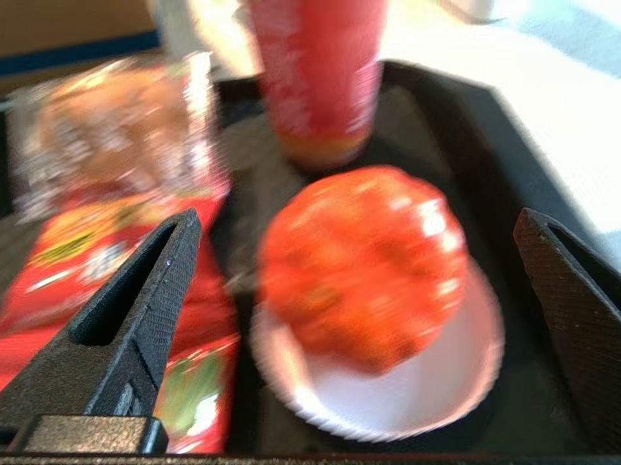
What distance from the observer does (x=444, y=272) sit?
6.14 inches

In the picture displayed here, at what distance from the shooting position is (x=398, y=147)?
278 millimetres

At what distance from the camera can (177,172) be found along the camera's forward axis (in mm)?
212

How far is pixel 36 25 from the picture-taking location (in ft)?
0.99

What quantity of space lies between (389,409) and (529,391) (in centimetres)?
6.7

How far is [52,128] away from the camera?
0.694 ft

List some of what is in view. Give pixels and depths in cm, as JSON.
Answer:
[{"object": "red snack bag", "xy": [105, 259], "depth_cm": 17.8}, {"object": "tomato", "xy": [363, 265], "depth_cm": 15.3}, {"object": "white dish", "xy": [415, 400], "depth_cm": 17.6}]

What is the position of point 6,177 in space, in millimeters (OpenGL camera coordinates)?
(-193, 35, -270)

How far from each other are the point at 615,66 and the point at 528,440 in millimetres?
307

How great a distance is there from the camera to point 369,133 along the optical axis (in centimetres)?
28.6

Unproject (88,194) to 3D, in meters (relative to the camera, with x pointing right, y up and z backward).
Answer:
(-0.110, 0.019, -0.210)

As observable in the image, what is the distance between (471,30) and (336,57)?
0.22 metres

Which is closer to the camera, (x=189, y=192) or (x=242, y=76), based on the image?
(x=189, y=192)

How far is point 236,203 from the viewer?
0.26 metres

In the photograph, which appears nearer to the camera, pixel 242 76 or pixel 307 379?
pixel 307 379

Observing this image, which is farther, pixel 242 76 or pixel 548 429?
pixel 242 76

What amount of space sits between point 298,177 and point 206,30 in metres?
0.21

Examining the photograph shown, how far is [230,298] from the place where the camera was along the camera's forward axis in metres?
0.22
